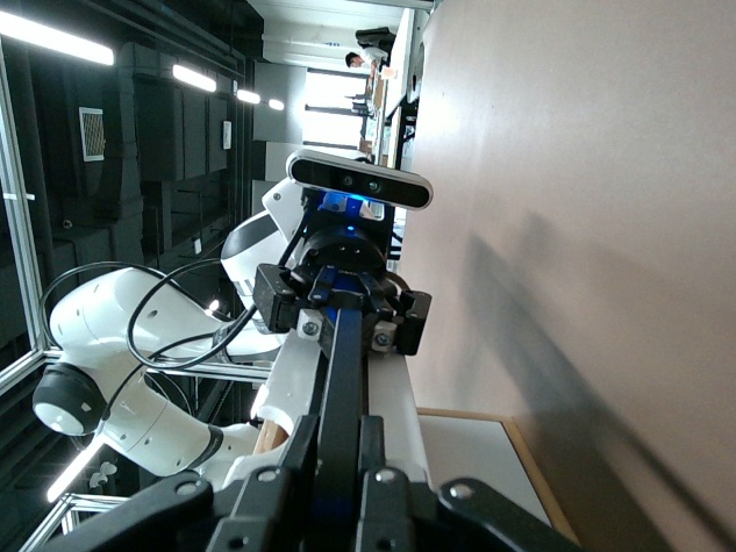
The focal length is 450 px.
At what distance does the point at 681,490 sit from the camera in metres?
0.20

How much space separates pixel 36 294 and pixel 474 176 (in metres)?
1.48

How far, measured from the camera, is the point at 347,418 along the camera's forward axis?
0.507ft

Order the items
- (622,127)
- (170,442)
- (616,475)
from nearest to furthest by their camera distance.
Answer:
(616,475), (622,127), (170,442)

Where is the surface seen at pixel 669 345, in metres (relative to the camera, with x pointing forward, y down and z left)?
(0.212, 0.033, -0.144)

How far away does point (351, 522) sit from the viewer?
121 mm

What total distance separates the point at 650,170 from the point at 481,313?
0.997 feet

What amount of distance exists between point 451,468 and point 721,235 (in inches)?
8.84

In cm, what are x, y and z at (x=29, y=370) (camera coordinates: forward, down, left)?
(145.4, 30.6, 109.9)

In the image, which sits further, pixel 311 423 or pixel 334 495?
pixel 311 423

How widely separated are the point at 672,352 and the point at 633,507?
8.5 cm

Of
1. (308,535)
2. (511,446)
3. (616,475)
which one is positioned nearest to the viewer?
(308,535)

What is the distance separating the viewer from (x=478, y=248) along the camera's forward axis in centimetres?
55.8

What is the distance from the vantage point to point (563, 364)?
0.32 meters

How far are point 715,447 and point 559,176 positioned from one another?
0.22 metres

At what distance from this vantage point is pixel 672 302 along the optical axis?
8.36 inches

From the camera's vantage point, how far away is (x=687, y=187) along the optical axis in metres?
0.21

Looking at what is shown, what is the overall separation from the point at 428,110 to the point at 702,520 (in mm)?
1066

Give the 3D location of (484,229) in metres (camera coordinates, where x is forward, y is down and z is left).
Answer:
(0.542, -0.056, -0.140)

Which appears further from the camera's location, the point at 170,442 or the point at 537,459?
the point at 170,442

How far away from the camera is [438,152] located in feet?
3.02

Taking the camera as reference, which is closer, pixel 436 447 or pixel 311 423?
pixel 311 423

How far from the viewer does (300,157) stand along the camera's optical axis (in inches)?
11.98
